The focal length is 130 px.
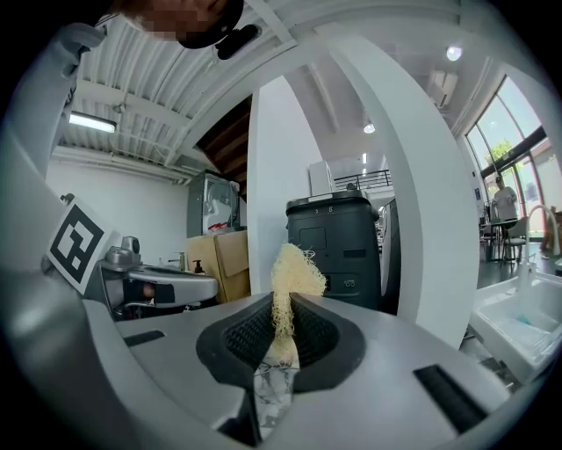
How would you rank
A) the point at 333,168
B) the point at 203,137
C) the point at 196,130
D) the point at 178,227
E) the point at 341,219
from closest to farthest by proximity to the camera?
the point at 341,219 → the point at 196,130 → the point at 203,137 → the point at 178,227 → the point at 333,168

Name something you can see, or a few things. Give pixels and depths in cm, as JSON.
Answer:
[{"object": "pale yellow loofah scrubber", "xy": [295, 269], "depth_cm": 11.5}]

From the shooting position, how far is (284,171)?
1.288 metres

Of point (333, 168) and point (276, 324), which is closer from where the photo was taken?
point (276, 324)

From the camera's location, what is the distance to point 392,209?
0.788 metres

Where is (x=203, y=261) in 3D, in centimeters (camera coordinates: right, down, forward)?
(-57.6, 24.0, 83.0)

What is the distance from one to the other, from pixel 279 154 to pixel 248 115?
2.917 ft

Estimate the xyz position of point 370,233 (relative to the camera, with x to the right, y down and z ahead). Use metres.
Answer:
(0.461, 0.032, 0.647)

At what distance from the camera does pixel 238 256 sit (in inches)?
33.62

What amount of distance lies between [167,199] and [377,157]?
23.649 ft

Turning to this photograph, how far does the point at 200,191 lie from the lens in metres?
1.484

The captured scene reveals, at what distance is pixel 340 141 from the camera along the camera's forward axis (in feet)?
13.670

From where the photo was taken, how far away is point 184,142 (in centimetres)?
165.8

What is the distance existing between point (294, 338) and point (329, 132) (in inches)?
205.10

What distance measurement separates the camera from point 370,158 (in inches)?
177.99

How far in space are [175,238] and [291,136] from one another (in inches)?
130.01

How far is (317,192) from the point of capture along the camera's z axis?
1908 millimetres

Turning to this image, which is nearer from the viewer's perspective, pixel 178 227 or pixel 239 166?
pixel 239 166
